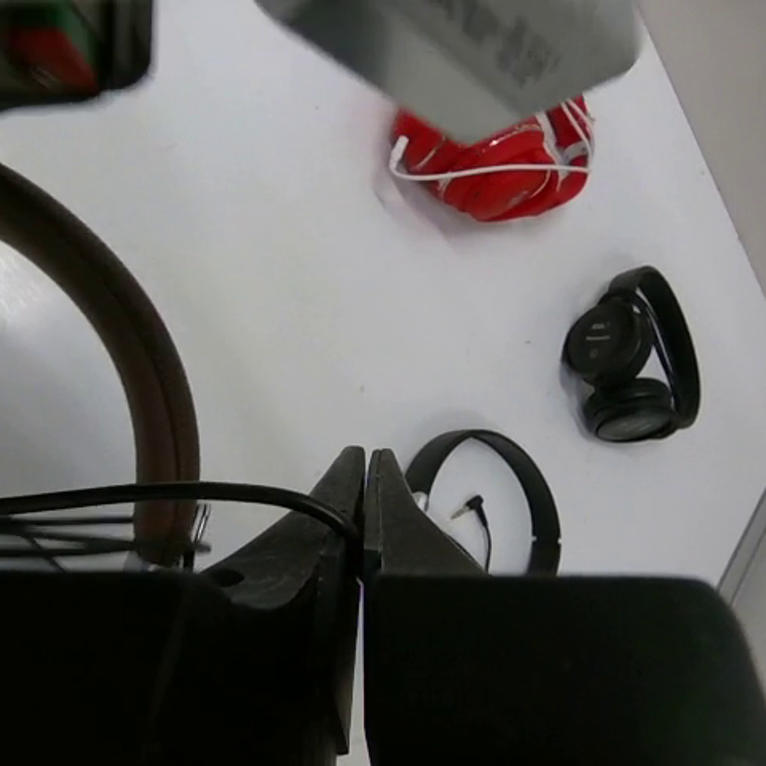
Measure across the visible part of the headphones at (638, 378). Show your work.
Real size ≈ 13.0 cm
Edges: (608, 292), (659, 438)
Apparent size = √((659 - 608)² + (438 - 292)²) = 155 px
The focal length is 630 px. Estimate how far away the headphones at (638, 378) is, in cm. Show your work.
Distance = focal length × real size / apparent size = 630 × 13.0 / 155 = 52.8 cm
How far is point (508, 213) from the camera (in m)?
0.460
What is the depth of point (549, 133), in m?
0.533
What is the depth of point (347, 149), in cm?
42.0
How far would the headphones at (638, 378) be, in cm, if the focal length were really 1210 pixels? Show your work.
Distance = focal length × real size / apparent size = 1210 × 13.0 / 155 = 101.5 cm
